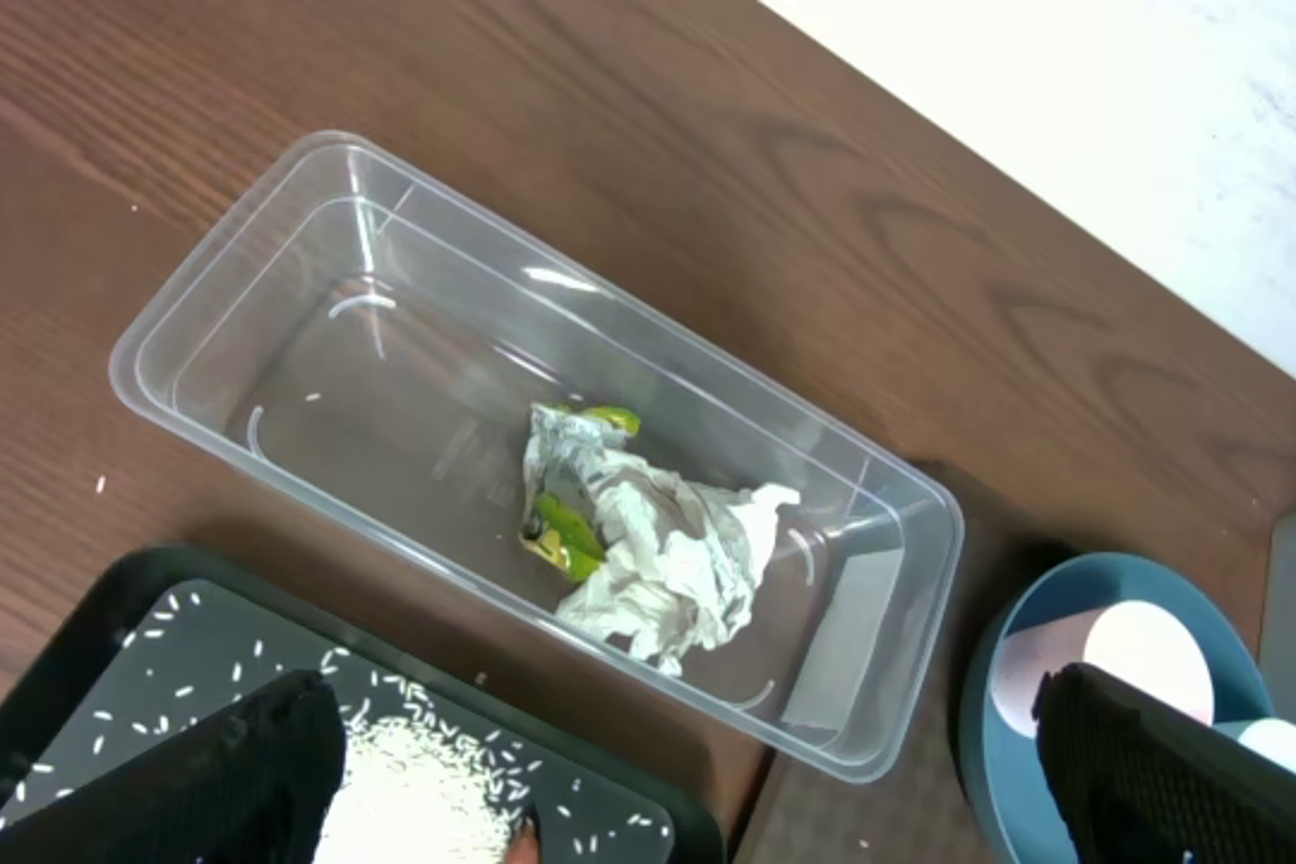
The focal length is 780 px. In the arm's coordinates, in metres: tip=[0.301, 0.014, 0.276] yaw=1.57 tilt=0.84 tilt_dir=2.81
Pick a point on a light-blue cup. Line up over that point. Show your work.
Light-blue cup: at (1098, 579)
Where the gripper would land: (461, 695)
Gap right in the image ~ 0.340 m
Gap up in the image ~ 0.066 m
Image right, in the arm's axes = (cos(yaw), sin(yaw)) = (cos(1.57), sin(1.57)) = (0.001, 1.000)
Image up, in the arm's axes = (-sin(yaw), cos(yaw)) = (-1.000, 0.001)
Move = gap right * image right + gap up * image up = 0.340 * (0.001, 1.000) + 0.066 * (-1.000, 0.001) = (-0.066, 0.340) m
Goal = tip + move = (0.301, 0.014) + (-0.066, 0.340) = (0.235, 0.354) m
Length of the move = sqrt((-0.066)**2 + 0.340**2) = 0.346 m
Lined up before the move (within 0.02 m)? 0.346 >= 0.02, so no
